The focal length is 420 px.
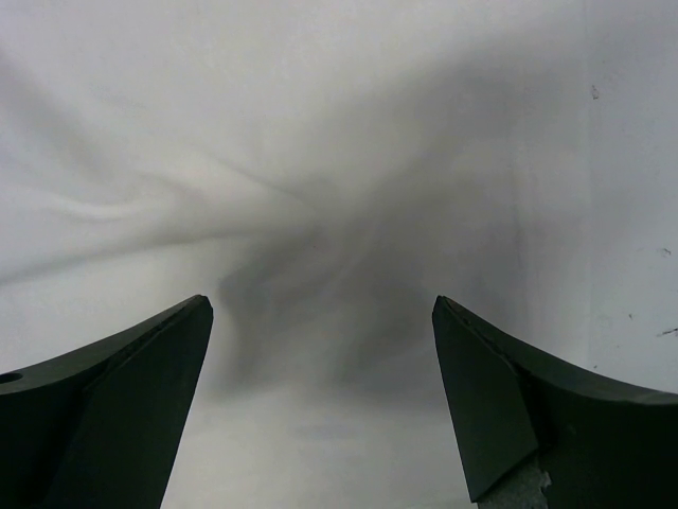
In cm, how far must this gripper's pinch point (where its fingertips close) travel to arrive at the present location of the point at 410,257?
3.7

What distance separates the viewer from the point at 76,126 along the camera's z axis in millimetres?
136

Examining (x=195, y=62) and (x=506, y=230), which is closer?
(x=195, y=62)

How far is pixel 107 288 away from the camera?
16.1cm

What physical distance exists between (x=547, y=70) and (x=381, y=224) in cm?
7.0

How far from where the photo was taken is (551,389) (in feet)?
0.23

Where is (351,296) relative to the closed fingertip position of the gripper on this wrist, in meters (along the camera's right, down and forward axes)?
(0.011, -0.003, 0.011)

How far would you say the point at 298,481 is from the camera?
8.06 inches

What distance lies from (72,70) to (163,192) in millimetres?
45

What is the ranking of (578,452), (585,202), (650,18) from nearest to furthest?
(578,452) < (650,18) < (585,202)

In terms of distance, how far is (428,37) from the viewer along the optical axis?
4.83 inches

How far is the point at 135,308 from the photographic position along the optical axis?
0.539 feet

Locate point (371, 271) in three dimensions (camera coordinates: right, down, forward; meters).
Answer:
(0.012, 0.004, 0.156)

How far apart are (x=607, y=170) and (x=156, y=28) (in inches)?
5.94

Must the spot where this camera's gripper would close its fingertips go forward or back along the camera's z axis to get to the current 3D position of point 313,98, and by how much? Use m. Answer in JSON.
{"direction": "back", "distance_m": 0.019}

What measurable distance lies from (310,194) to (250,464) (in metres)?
0.14

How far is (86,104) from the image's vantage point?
5.22 inches

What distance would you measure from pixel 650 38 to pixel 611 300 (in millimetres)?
90

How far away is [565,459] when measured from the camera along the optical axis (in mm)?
65

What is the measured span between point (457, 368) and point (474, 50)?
95 millimetres

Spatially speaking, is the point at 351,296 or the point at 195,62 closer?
the point at 195,62

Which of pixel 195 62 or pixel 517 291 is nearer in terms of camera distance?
pixel 195 62

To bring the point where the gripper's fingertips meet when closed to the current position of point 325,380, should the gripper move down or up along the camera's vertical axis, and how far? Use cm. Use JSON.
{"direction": "down", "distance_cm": 3.4}

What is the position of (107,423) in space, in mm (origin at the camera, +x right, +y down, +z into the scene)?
(-47, 33, 84)

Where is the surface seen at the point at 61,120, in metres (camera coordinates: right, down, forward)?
(-0.091, -0.046, 0.135)

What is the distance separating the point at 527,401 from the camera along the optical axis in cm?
7.7

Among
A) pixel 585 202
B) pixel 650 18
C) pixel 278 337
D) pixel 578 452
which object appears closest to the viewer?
pixel 578 452
